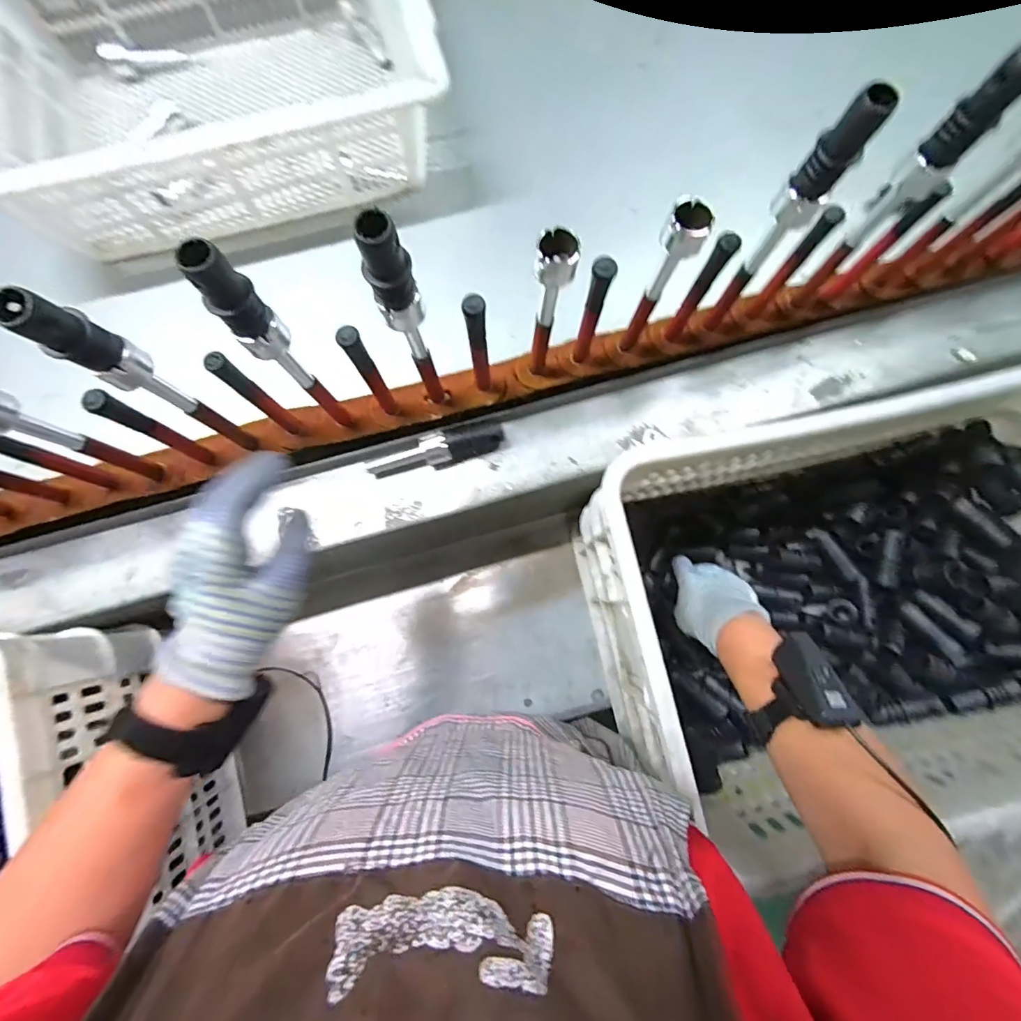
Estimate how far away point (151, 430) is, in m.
0.427
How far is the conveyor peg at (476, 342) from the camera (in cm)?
43.4
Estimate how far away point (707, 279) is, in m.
0.451
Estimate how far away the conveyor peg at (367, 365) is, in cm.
44.0
